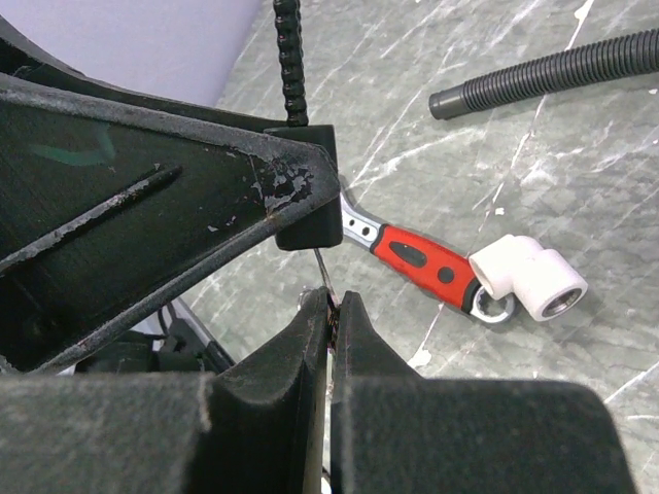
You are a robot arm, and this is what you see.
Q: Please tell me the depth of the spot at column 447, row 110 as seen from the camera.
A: Approx. 367 mm
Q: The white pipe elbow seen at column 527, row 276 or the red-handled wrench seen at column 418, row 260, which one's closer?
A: The white pipe elbow
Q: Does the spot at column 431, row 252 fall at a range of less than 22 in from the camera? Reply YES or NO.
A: YES
